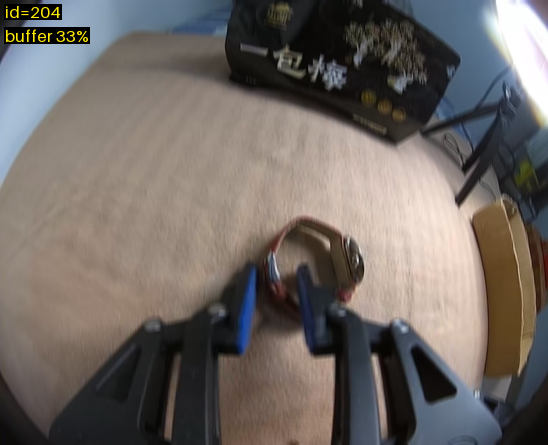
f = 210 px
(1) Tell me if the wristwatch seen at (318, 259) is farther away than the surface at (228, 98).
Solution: No
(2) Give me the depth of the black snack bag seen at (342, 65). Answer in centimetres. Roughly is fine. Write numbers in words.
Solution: Sixteen centimetres
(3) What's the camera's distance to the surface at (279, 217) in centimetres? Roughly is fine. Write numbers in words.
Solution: Fourteen centimetres
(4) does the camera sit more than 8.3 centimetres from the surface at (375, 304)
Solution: Yes
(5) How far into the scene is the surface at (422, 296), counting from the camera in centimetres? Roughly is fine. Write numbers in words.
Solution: Fourteen centimetres
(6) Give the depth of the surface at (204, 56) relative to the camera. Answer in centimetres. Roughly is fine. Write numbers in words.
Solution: Twenty-two centimetres
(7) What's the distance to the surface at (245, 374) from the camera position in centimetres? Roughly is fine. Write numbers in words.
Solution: Nine centimetres
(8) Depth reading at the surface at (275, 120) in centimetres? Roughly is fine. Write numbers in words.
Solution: Eighteen centimetres
